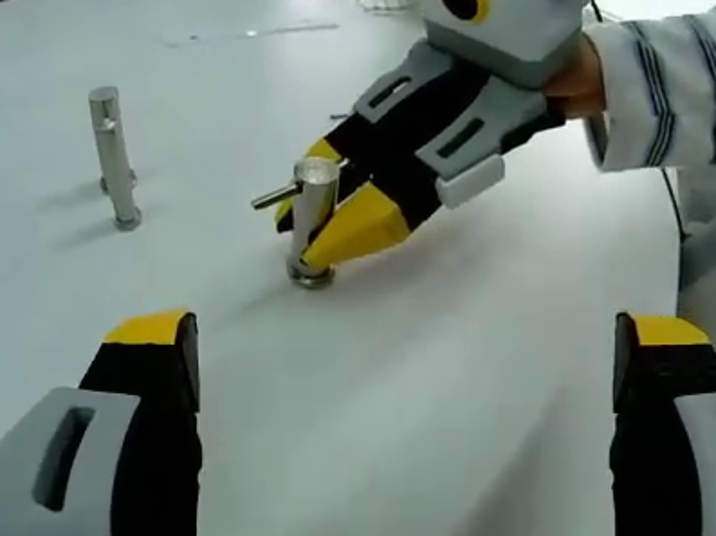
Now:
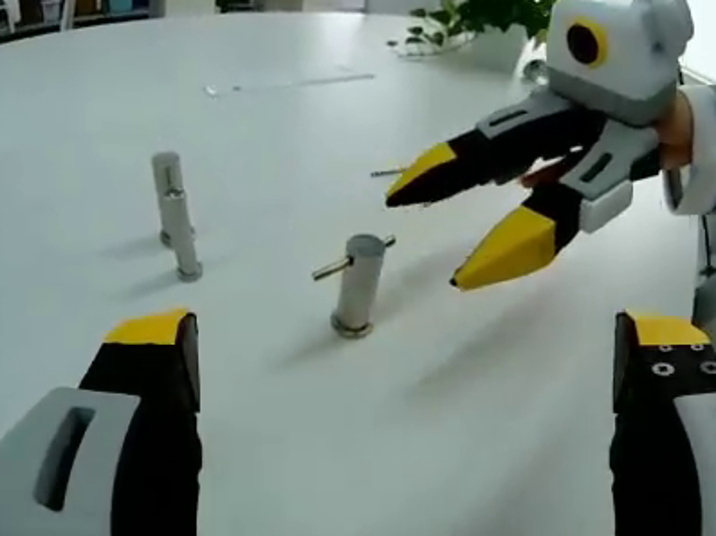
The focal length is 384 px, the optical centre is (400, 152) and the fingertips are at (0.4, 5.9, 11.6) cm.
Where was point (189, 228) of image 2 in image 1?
[127, 171]
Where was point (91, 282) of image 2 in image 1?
[29, 234]
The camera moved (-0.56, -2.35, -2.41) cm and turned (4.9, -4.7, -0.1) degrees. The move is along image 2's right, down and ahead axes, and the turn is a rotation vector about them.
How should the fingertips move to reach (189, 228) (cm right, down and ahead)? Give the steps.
Match in image 1: (127, 171)
Lens distortion: too large to triangulate
Depth by eye ≈ 20.0 cm
Right of the camera ≈ -12.6 cm
Down from the camera ≈ 4.5 cm
Offset = (right, down, depth) − fingertips = (-12.6, 4.5, 20.0) − (0.4, 5.9, 11.6) = (-13.0, -1.4, 8.4) cm
Is that point where the fingertips would close? no
